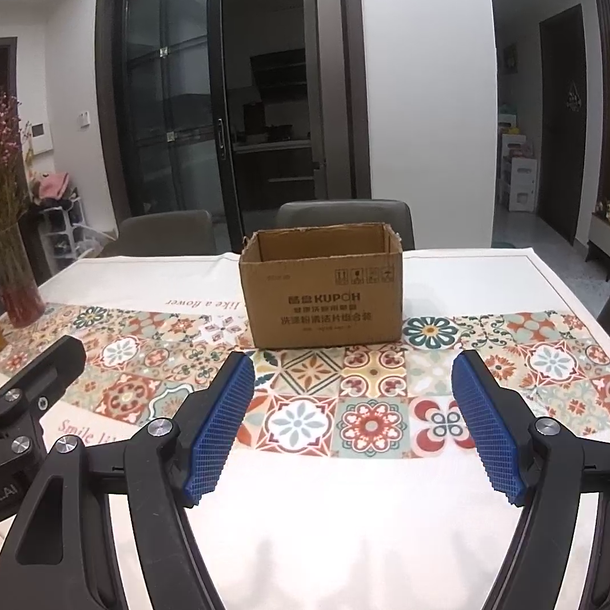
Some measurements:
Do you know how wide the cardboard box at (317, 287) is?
around 8.9 in
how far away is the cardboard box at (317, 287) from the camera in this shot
around 19.3 in
